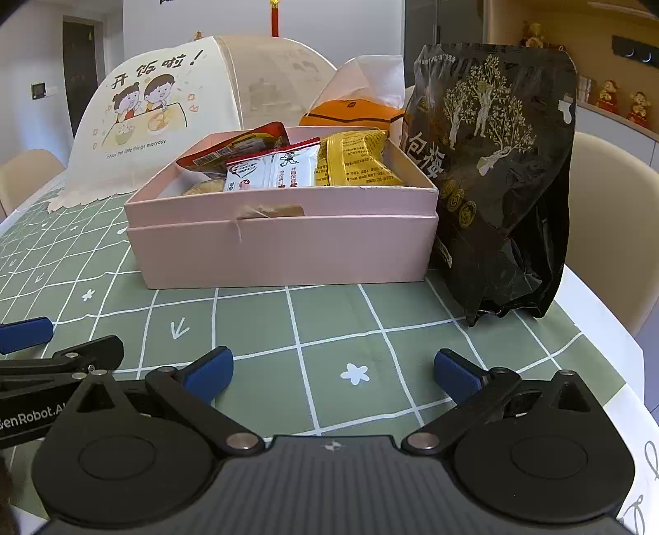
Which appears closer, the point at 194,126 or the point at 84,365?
the point at 84,365

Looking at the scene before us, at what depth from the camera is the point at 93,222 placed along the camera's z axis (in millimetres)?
294

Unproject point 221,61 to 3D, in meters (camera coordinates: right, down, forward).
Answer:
(-0.166, -0.325, 0.350)

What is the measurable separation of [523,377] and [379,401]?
0.08m

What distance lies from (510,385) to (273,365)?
113mm

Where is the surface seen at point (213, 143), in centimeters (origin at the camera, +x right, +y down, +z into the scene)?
(-13.7, -15.4, 30.6)

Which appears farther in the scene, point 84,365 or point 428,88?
point 428,88

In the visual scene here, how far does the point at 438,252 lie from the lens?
198mm

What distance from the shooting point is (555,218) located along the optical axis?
0.13 meters

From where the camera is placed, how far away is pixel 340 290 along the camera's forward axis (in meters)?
0.20

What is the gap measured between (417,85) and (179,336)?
0.31m

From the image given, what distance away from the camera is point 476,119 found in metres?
0.16

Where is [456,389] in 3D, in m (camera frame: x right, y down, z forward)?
(0.047, 0.042, 0.105)

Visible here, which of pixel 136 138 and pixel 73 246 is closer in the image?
pixel 73 246

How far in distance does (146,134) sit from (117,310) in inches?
12.70

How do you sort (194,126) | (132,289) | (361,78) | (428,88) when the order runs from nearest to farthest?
(132,289) < (428,88) < (361,78) < (194,126)

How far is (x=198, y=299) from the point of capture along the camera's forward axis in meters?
0.19

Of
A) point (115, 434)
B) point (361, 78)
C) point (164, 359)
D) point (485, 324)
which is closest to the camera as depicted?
point (115, 434)

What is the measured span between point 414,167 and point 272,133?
122mm

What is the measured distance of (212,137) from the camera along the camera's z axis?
30.4 centimetres

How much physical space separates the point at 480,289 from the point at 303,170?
15.3cm

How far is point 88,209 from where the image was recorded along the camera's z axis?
0.33 metres

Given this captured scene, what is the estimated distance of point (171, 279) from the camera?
19.3cm
